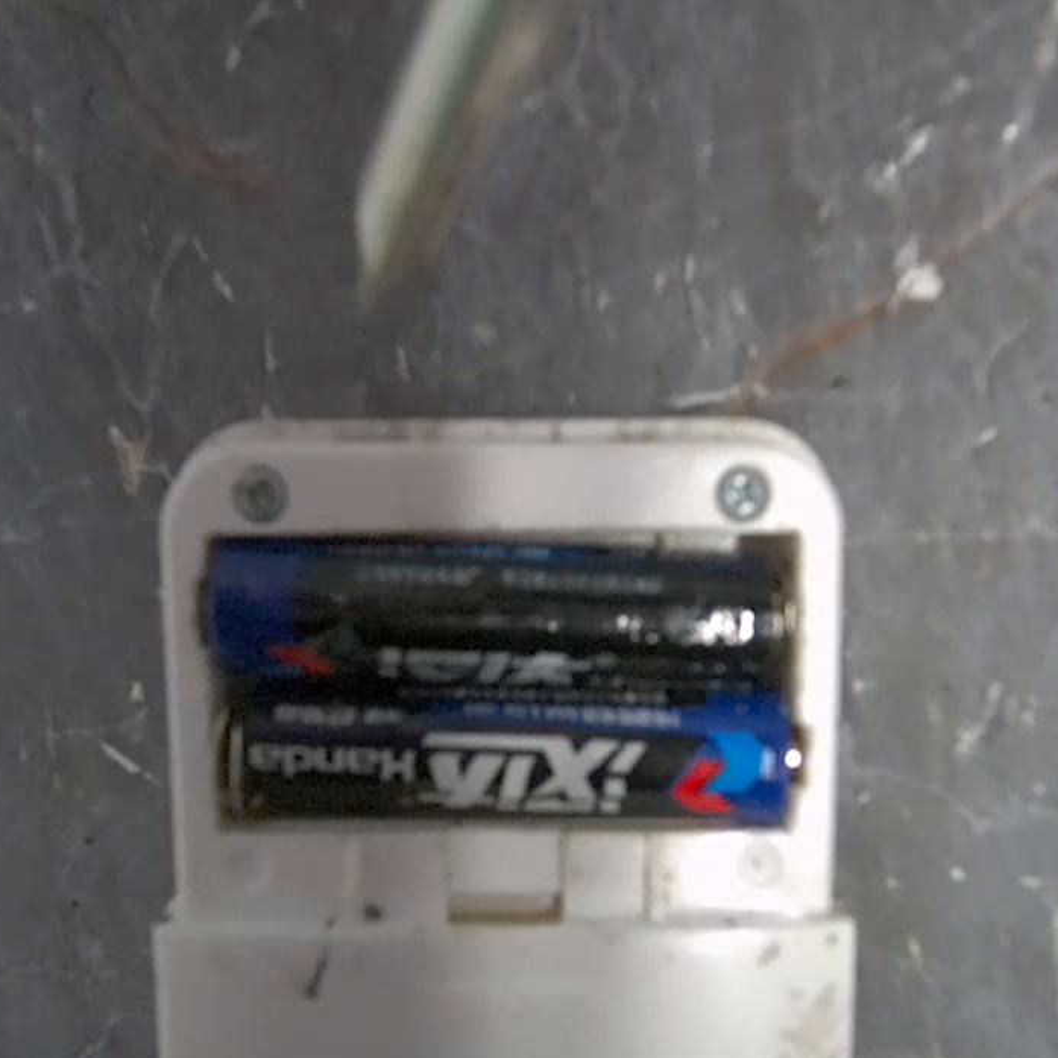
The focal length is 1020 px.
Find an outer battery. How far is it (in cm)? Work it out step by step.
Location: (614, 762)
Edges: (226, 763), (797, 763)
Span in the image = 797 − 226 = 571 px
Real span ≈ 4.4 cm
Distance = focal length × real span ÷ span in the image = 1020 × 4.4 ÷ 571 = 7.9 cm
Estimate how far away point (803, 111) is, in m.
0.085
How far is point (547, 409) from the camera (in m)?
0.095
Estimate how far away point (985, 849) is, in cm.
8.9
